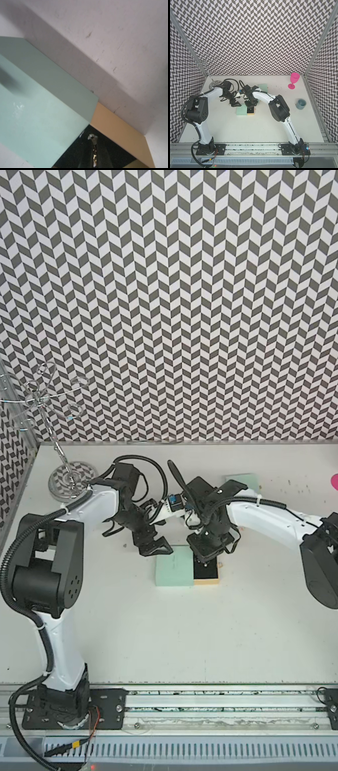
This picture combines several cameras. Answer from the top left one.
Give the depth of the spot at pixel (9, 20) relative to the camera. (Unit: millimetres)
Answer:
~91 millimetres
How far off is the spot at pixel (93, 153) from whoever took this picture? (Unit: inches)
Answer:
~2.9 inches
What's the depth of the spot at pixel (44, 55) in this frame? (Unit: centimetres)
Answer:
~9.5 centimetres
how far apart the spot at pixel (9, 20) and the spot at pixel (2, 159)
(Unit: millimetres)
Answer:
~247 millimetres
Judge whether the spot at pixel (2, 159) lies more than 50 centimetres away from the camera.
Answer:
No
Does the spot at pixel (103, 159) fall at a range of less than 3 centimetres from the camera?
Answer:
No
